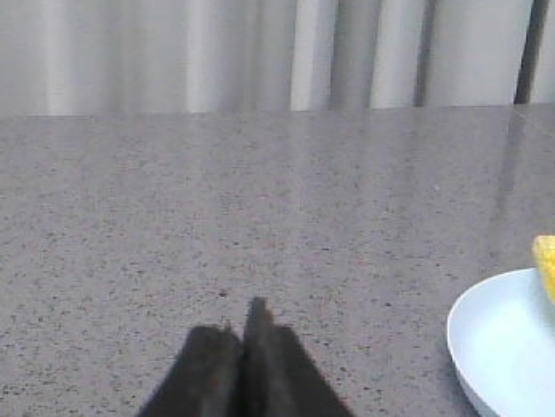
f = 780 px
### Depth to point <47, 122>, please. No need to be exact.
72 centimeters.

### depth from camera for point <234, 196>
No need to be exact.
59 centimeters.

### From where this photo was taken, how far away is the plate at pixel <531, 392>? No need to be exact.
39 centimeters.

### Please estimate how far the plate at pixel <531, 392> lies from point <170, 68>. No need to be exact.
49 centimeters.

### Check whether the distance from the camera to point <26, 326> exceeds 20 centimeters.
Yes.

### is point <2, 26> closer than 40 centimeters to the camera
No.

